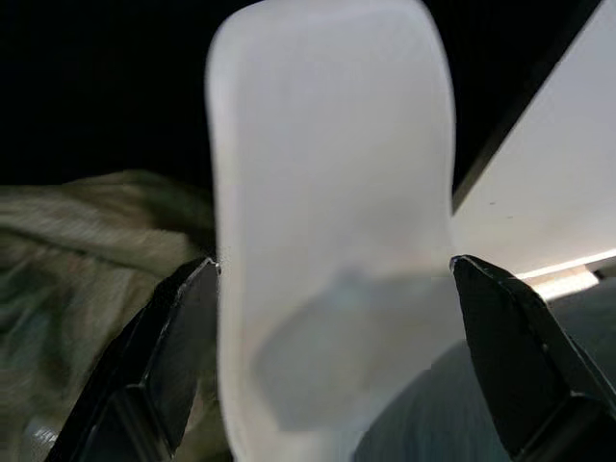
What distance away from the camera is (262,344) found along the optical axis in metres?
0.361

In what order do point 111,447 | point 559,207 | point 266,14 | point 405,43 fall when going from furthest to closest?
1. point 559,207
2. point 405,43
3. point 266,14
4. point 111,447

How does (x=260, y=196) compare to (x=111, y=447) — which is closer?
(x=111, y=447)

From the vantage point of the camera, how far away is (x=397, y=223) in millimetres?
445

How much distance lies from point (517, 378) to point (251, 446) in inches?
13.07

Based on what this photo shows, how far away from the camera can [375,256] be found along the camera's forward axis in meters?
0.451

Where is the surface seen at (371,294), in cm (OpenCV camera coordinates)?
(7.0, 7.8, 47.7)

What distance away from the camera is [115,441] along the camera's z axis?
0.218 feet

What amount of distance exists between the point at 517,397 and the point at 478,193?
23.31 inches

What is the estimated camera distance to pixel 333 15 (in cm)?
28.4

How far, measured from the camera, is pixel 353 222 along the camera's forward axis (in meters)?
0.397

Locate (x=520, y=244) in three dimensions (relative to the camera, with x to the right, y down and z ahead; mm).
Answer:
(448, 35, 863)

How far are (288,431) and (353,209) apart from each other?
9.06 inches

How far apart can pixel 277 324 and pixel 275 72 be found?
22.4 cm

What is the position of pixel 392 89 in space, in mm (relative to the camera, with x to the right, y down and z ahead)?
(69, -121, 348)

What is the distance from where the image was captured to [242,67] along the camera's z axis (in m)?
0.246

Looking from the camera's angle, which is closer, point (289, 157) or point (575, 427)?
point (575, 427)

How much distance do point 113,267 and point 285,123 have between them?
183 millimetres

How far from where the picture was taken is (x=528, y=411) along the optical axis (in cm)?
7.6

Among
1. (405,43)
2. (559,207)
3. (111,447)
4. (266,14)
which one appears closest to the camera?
(111,447)

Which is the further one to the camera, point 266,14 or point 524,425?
point 266,14

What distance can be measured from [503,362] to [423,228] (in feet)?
1.310

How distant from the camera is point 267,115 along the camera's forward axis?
270mm
